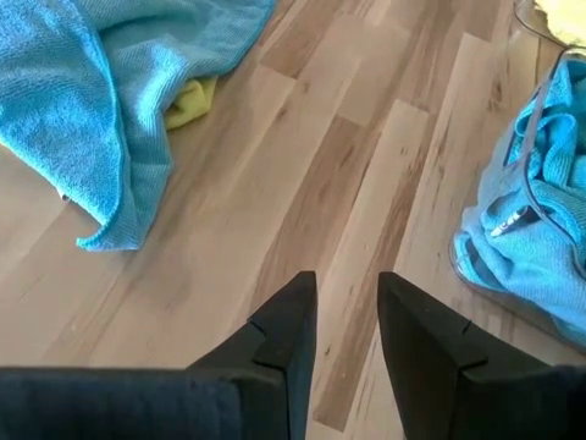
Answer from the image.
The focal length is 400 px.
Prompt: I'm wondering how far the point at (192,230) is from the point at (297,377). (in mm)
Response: 221 mm.

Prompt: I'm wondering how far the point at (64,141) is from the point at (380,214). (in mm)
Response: 228 mm.

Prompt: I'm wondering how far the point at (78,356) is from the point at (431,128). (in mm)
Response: 321 mm.

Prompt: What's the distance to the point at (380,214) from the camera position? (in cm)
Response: 30.5 cm.

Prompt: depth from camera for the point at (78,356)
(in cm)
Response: 23.1 cm.

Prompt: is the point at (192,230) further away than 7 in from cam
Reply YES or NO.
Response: YES.

